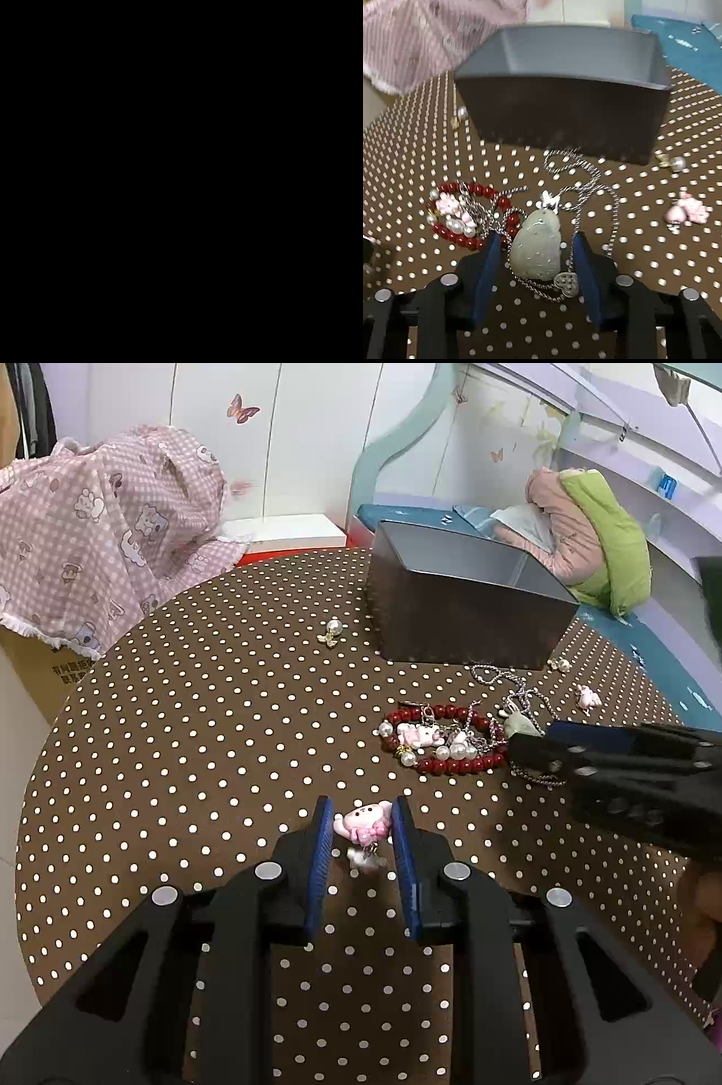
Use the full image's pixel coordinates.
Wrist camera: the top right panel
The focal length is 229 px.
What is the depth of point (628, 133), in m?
0.134
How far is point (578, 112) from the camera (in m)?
0.135
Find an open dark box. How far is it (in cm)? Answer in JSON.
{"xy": [565, 110], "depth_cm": 13.6}
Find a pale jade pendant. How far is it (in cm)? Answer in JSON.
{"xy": [535, 248], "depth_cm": 12.5}
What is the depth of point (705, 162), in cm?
14.7
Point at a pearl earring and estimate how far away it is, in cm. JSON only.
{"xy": [671, 161], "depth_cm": 14.9}
